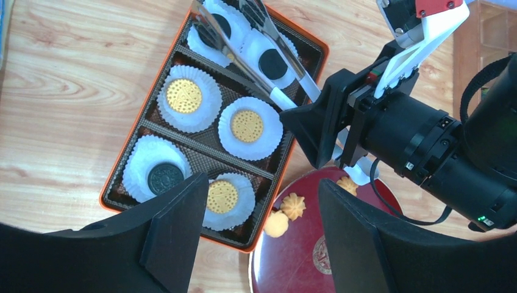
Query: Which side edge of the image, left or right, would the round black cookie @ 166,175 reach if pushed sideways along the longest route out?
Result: Right.
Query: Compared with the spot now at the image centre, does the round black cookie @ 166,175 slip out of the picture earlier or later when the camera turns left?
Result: Later.
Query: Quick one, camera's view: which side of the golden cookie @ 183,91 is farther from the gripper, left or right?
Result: Left.
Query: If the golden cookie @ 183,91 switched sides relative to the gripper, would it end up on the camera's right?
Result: Yes.
